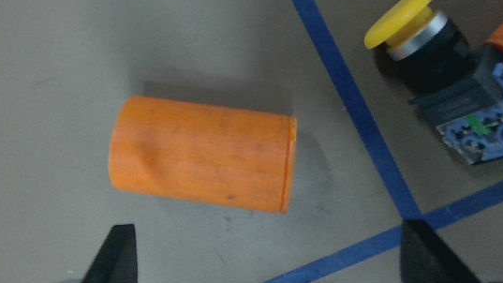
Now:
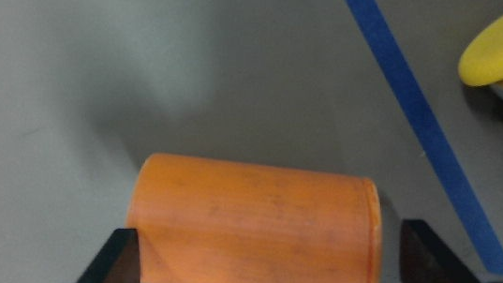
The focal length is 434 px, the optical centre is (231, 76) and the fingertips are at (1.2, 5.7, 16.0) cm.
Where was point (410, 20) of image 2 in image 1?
[334, 4]
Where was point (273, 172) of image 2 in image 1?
[222, 109]
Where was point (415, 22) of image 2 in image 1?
[338, 6]
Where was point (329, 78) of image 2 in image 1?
[272, 45]
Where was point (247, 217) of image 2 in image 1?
[200, 134]
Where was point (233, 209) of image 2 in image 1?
[190, 128]
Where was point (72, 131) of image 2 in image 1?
[74, 81]
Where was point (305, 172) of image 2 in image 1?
[248, 109]
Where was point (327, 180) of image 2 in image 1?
[262, 113]
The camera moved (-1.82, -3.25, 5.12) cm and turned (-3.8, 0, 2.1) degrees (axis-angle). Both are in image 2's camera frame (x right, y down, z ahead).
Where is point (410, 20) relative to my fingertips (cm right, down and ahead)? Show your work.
Match in image 1: (334, 4)
Lens distortion: small
With the camera's turn undone = (334, 4) rotated by (3.8, 0, -2.1) degrees = (332, -30)
Parallax in x = 332 - 410 = -78 px
Pixels from centre = 332 - 231 = 101 px
Depth = (focal length * move right - pixels from centre * move ahead) / parallax = (434 * (-1.82) - 101 * 5.12) / (-78) = (-789.88 - 517.12) / (-78) = -1307 / (-78) = 16.8 cm
Right of the camera = (x - centre x) * depth / focal length = (410 - 231) * 16.8 / 434 = 6.9 cm
Down from the camera = (y - centre y) * depth / focal length = (20 - 76) * 16.8 / 434 = -2.2 cm
From the fingertips = (right, down, depth) - fingertips = (6.9, -2.2, 16.8) - (1.2, 5.7, 16.0) = (5.7, -7.9, 0.8) cm
If I closed now, would that point be between the fingertips? no
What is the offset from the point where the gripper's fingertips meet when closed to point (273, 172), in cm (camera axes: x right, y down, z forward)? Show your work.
Match in image 1: (222, 109)
Lens distortion: small
With the camera's turn undone = (222, 109) rotated by (3.8, 0, -2.1) degrees = (223, 80)
Parallax in y = 80 - 172 = -92 px
Pixels from centre = 80 - 76 = 4 px
Depth = (focal length * move down - pixels from centre * move ahead) / parallax = (434 * (-3.25) - 4 * 5.12) / (-92) = (-1410.5 - 20.48) / (-92) = -1430.98 / (-92) = 15.6 cm
Right of the camera = (x - centre x) * depth / focal length = (273 - 231) * 15.6 / 434 = 1.5 cm
Down from the camera = (y - centre y) * depth / focal length = (172 - 76) * 15.6 / 434 = 3.5 cm
From the fingertips = (right, down, depth) - fingertips = (1.5, 3.5, 15.6) - (1.2, 5.7, 16.0) = (0.3, -2.2, -0.4) cm
If I closed now, would that point be between the fingertips? no
